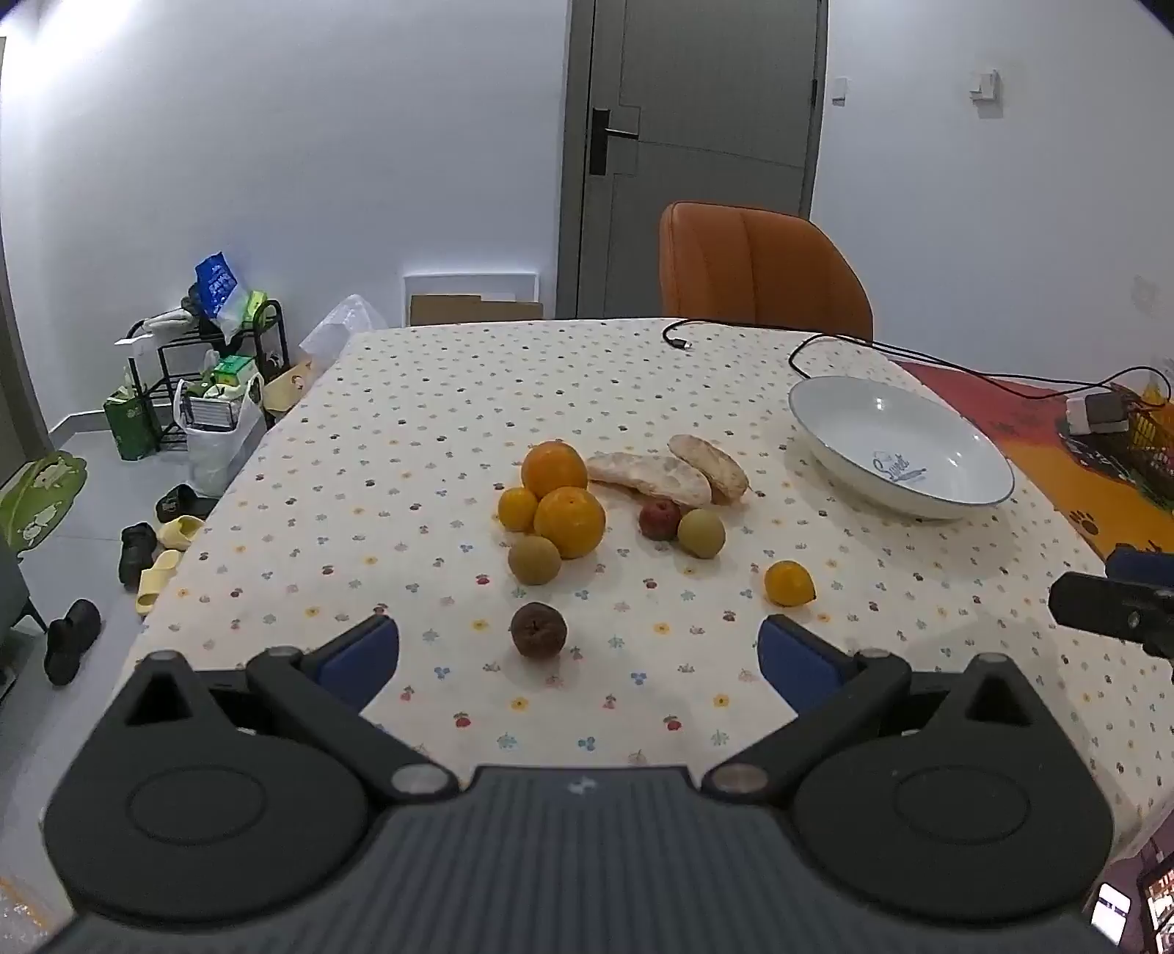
1. Turn this picture upside down. Is the small yellow fruit near <789, 584> then on the left or right of the dark brown fruit near <536, 627>?
Left
2. If the arm swaps the places of the small yellow fruit near <789, 584> and the dark brown fruit near <536, 627>, which way does the dark brown fruit near <536, 627> travel in the image, left or right?
Right
